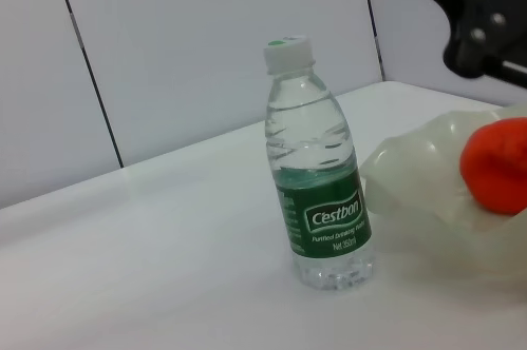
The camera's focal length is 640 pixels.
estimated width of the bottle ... 5.9 cm
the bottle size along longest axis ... 18.0 cm
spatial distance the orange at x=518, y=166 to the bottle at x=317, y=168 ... 15.3 cm
